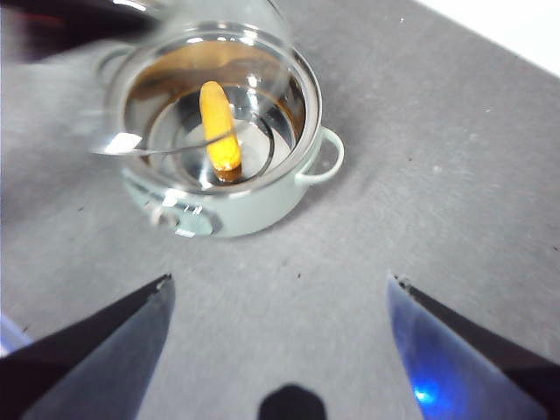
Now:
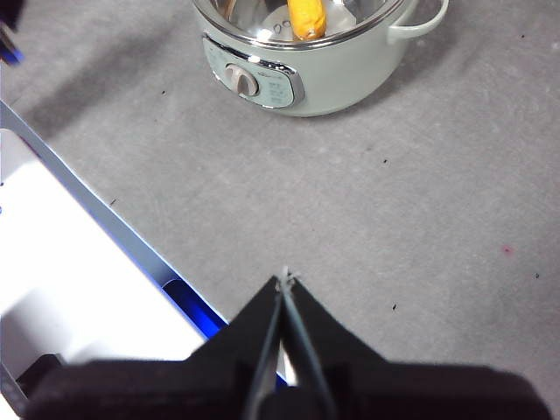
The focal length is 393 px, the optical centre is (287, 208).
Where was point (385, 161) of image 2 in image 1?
[299, 276]
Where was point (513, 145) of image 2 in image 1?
[405, 259]
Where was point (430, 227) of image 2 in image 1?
[341, 339]
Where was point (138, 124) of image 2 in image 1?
[54, 243]
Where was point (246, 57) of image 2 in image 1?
[167, 200]
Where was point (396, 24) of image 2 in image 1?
[302, 171]
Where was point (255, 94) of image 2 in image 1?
[175, 225]
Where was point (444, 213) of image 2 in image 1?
[351, 326]
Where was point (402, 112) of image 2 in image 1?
[313, 228]
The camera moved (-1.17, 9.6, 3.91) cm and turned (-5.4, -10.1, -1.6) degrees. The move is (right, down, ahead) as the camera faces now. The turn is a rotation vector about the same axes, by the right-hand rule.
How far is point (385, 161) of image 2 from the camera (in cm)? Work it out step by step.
Match in image 1: (299, 276)
Lens distortion: small
Corrected for the turn = (299, 276) rotated by (5.4, 10.1, 1.6) degrees = (368, 241)
Shift in y = 241 - 161 = 80 px
Pixels from centre = 241 - 208 = 33 px
Depth = (focal length · move down - pixels from centre · move ahead) / shift = (393 · 9.6 - 33 · 3.91) / 80 = (3772.8 - 129.03) / 80 = 3643.77 / 80 = 45.5 cm
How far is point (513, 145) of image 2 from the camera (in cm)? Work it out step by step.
Match in image 1: (405, 259)
Lens distortion: small
Corrected for the turn = (405, 259) rotated by (5.4, 10.1, 1.6) degrees = (483, 228)
Shift in y = 228 - 145 = 83 px
Pixels from centre = 228 - 208 = 20 px
Depth = (focal length · move down - pixels from centre · move ahead) / shift = (393 · 9.6 - 20 · 3.91) / 83 = (3772.8 - 78.2) / 83 = 3694.6 / 83 = 44.5 cm
